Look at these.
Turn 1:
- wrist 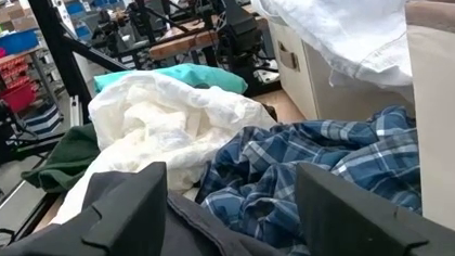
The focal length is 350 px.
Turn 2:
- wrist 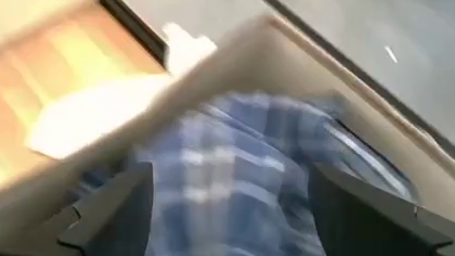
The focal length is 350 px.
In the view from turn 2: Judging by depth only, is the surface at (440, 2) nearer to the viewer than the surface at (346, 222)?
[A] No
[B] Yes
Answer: [A]
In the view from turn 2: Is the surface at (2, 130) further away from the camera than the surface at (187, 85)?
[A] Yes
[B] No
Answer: [A]
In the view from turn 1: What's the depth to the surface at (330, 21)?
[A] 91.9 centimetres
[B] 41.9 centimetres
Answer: [B]
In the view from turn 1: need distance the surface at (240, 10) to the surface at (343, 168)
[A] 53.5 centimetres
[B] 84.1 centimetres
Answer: [A]
